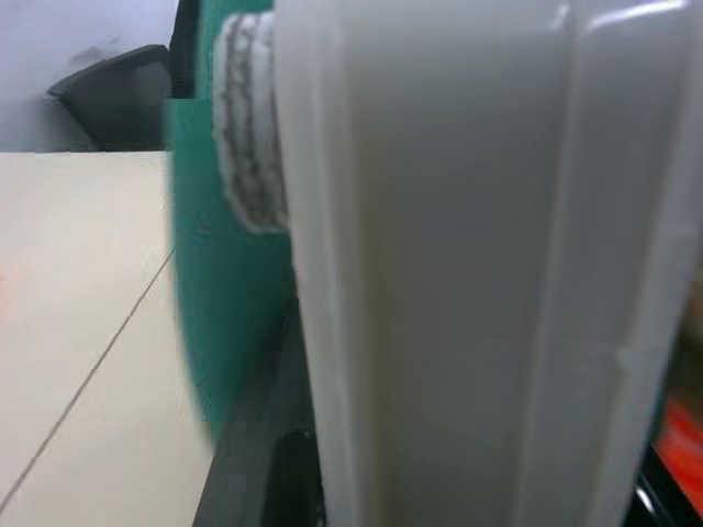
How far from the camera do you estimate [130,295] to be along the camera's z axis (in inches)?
13.73

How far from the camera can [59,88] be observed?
0.78m

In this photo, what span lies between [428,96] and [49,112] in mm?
946

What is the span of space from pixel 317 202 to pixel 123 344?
1.030ft

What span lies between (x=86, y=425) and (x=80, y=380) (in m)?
0.04

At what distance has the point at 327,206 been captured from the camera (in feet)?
0.17

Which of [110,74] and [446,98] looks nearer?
[446,98]

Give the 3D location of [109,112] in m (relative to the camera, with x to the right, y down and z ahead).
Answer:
(-0.474, -0.300, 0.838)

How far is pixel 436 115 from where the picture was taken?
4.7 cm

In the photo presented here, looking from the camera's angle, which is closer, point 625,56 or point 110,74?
point 625,56

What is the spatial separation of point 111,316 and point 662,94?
36.5 cm

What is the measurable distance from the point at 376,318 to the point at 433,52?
1.24 inches

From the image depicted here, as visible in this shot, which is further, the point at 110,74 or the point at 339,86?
the point at 110,74

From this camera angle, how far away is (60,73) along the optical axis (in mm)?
773

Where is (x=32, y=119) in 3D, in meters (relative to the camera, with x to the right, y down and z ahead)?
(-0.565, -0.259, 0.755)

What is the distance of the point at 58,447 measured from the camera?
25.4 cm

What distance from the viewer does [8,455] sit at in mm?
252

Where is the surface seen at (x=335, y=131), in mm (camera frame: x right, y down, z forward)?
(-2, -15, 48)

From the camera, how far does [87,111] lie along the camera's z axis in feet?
2.65

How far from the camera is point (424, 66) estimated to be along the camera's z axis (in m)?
0.05
